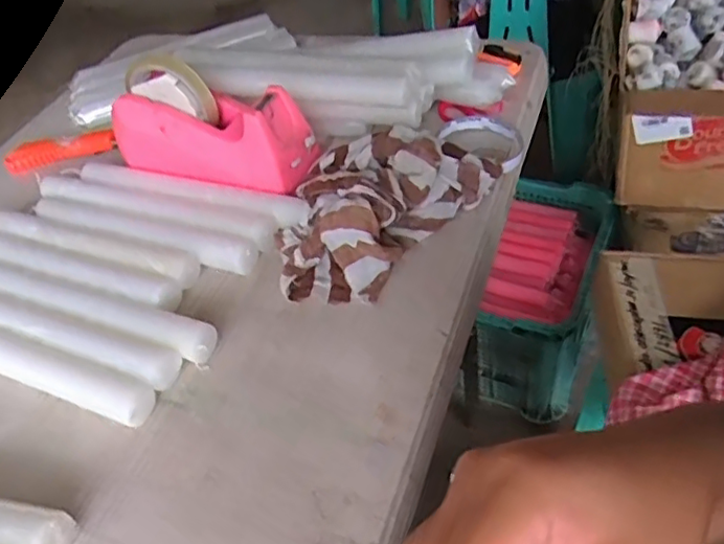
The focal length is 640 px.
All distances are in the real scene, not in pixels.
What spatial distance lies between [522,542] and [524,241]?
3.379 feet

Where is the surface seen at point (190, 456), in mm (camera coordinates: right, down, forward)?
(-111, 120, 414)

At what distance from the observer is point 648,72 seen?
91.0cm

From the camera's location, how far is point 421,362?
44.2 centimetres

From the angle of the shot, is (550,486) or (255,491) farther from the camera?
(255,491)

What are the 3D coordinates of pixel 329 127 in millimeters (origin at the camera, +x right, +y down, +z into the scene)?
(-33, -144, 633)

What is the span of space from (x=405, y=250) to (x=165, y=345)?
19.6cm

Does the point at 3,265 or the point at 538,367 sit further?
the point at 538,367

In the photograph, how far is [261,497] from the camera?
0.390m

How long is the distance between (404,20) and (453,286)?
1.878 metres

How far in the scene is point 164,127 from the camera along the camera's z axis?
569mm

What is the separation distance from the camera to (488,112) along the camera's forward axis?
616 millimetres

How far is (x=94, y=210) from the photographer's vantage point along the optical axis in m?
0.584

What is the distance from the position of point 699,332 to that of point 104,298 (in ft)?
1.984

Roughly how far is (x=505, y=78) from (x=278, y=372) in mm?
371

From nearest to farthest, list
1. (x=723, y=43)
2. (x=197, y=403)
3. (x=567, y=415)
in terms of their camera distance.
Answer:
(x=197, y=403) < (x=723, y=43) < (x=567, y=415)

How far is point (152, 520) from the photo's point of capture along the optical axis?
38.5cm

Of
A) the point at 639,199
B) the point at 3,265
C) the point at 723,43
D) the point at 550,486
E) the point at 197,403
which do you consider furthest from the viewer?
the point at 639,199

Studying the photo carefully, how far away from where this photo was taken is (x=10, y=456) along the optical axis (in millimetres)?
434

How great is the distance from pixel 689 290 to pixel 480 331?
343mm

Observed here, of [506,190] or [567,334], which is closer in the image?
[506,190]

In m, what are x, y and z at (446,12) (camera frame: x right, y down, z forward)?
(0.170, -0.525, 1.286)

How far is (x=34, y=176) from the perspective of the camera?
2.113 ft
